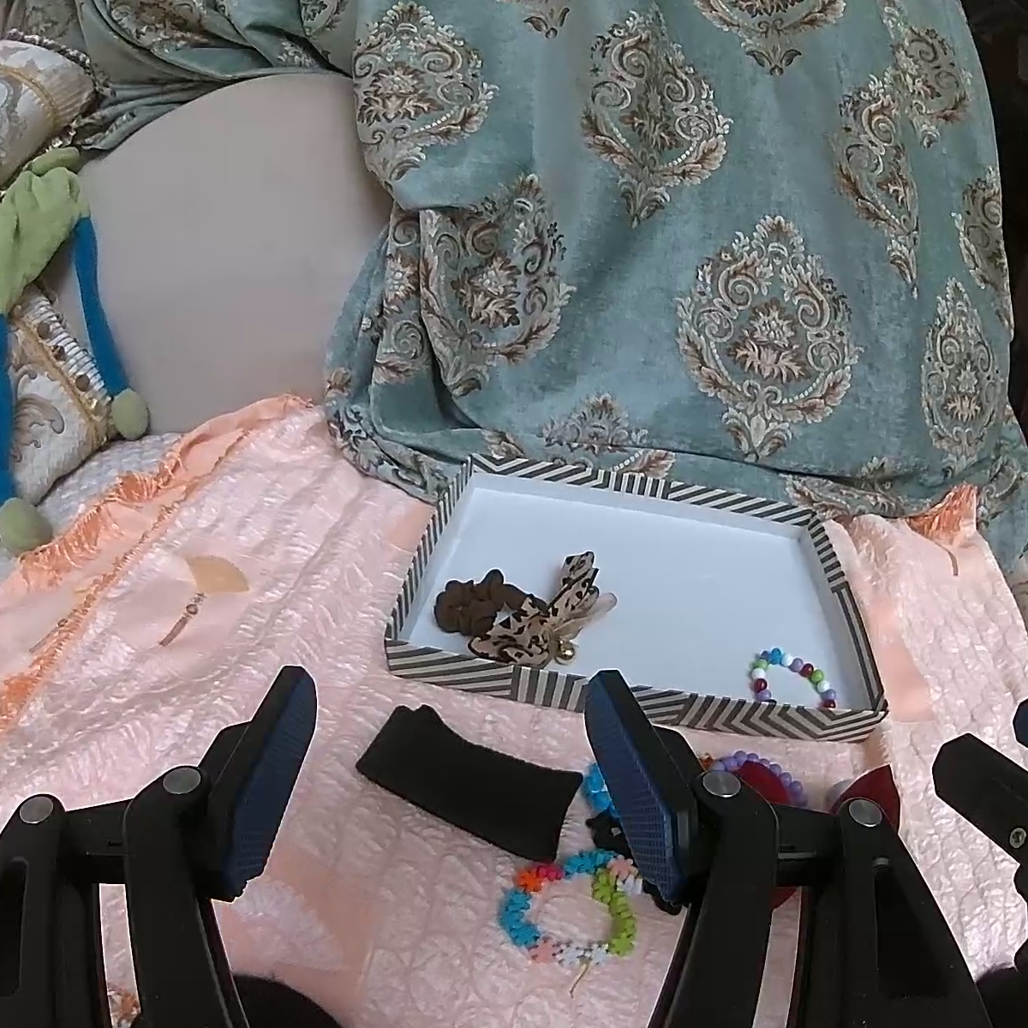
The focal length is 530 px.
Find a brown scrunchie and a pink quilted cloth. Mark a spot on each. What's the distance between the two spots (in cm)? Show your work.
Brown scrunchie: at (471, 606), depth ≈ 34.2 cm
Pink quilted cloth: at (57, 690), depth ≈ 29.9 cm
Gap across the image ≈ 30.7 cm
Depth gap = 34.2 - 29.9 = 4.3 cm
Straight-line distance = √(gap across the image² + depth gap²) = √(30.7² + 4.3²) = 31.0 cm
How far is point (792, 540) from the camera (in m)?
0.42
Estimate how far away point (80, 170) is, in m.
0.51
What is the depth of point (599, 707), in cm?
10.6
